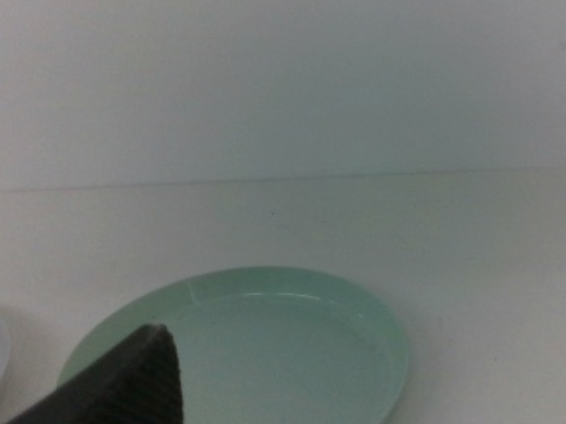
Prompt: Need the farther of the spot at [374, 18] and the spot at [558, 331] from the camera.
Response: the spot at [374, 18]

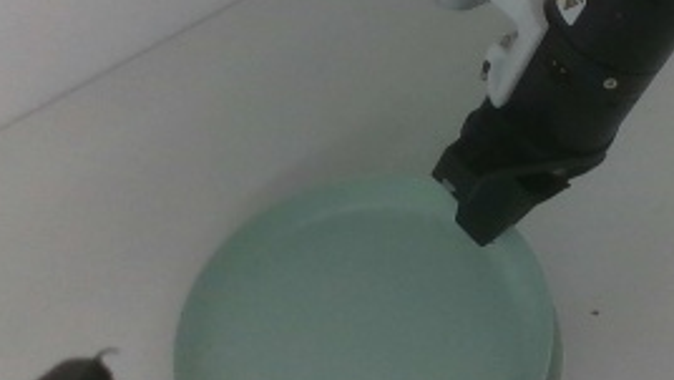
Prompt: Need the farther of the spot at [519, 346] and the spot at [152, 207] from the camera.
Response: the spot at [152, 207]

